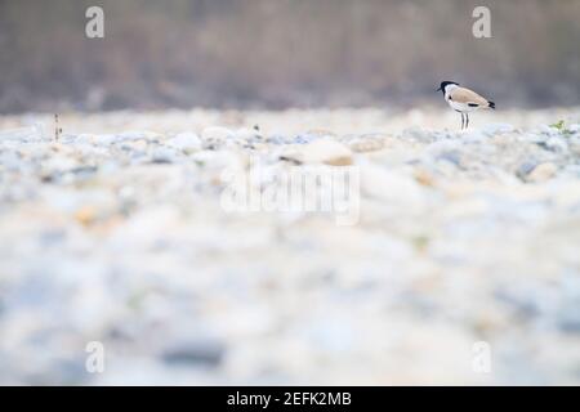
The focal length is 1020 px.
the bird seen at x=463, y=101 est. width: 0.1 metres.
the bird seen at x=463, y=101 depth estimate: 4.9 metres.
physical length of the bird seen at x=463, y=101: 0.3 metres.
